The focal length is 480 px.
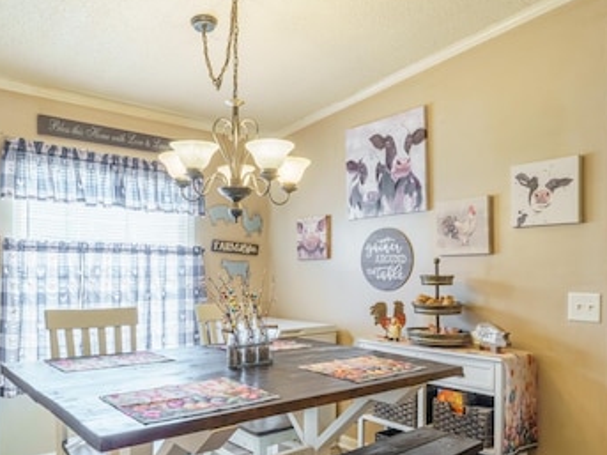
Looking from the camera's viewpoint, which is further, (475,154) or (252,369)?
(475,154)

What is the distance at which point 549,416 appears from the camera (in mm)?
2496

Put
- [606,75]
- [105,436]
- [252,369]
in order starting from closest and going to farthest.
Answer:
[105,436]
[252,369]
[606,75]

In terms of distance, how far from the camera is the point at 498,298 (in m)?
2.74

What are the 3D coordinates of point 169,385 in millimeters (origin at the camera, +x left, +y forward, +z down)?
(496, 1682, 580)

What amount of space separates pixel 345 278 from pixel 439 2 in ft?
6.13

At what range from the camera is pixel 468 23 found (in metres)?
2.82

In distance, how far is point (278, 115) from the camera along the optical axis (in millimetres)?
4028

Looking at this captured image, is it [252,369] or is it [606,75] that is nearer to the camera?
[252,369]

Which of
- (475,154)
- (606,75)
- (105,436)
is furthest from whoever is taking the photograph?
(475,154)

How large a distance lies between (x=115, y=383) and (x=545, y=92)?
2.50 meters

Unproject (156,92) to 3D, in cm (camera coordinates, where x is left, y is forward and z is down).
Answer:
(103, 338, -92)

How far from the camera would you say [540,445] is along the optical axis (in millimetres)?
2511

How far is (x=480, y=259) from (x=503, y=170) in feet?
1.64

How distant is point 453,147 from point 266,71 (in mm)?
1265

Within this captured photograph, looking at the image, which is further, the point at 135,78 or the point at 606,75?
the point at 135,78

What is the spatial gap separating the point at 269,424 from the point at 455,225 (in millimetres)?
1575

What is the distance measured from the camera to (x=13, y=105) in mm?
3052

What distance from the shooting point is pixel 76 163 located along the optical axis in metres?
3.22

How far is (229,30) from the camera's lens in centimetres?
266

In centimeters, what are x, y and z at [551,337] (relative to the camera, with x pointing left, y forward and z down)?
(-125, 252, 57)

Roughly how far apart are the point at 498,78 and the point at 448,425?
75.3 inches

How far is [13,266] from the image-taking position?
2901 mm
